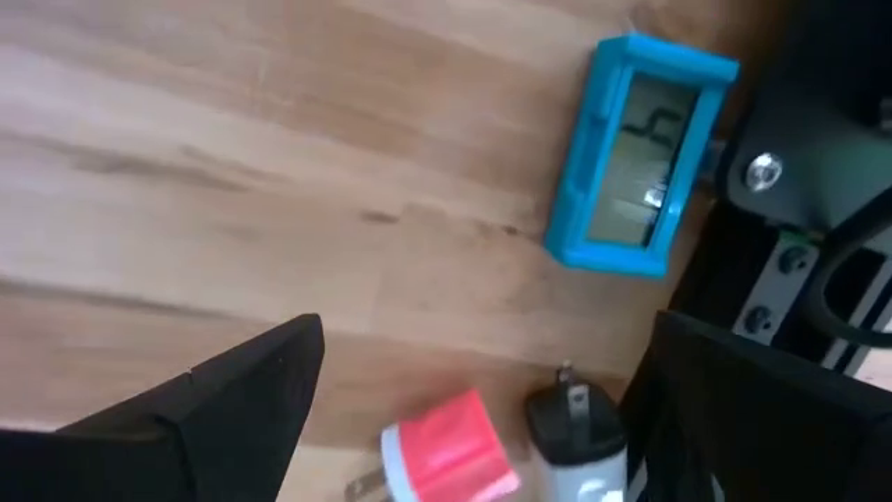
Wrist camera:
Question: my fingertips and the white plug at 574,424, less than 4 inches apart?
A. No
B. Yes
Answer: B

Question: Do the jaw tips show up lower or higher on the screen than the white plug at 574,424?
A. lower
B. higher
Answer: B

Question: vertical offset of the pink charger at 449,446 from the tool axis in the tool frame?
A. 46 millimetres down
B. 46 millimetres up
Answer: A

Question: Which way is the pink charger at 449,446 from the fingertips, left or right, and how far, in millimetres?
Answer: 12 millimetres left.

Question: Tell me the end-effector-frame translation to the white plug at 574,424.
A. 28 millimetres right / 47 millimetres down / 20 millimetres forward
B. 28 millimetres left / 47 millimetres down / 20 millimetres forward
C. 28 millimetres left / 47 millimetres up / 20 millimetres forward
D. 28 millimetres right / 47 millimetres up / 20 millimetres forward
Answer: A

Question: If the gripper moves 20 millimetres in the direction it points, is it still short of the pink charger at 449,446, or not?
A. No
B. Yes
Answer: A

